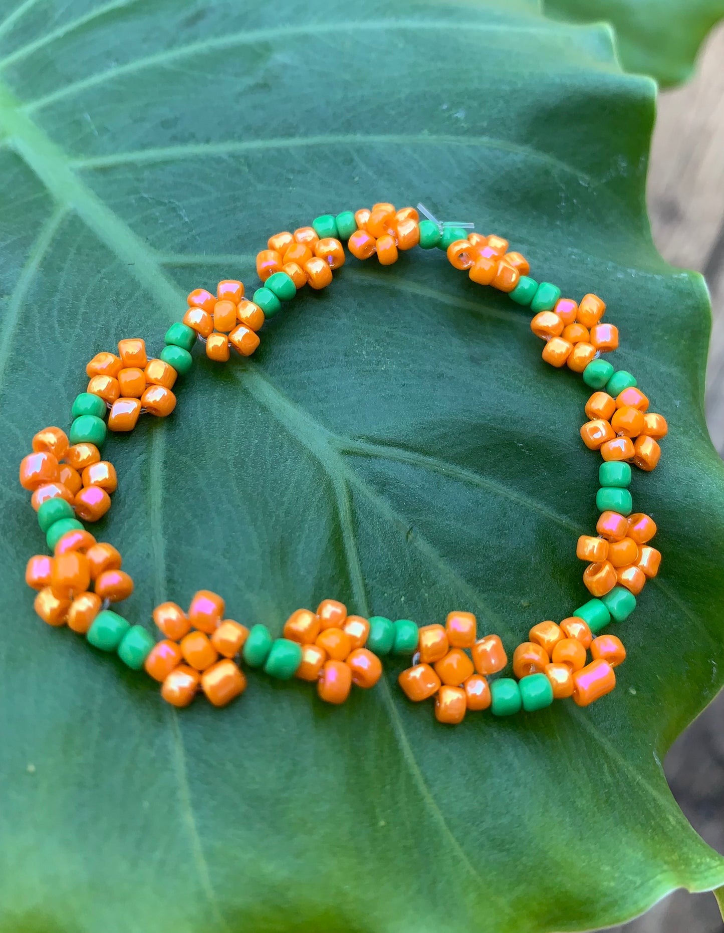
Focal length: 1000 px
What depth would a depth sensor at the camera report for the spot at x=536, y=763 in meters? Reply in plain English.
About 0.101m from the camera.
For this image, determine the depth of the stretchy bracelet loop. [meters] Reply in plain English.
About 0.099m from the camera.
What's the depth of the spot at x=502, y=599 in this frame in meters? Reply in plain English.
0.107m or so.
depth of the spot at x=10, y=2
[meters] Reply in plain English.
The camera is 0.118m from the spot at x=10, y=2.
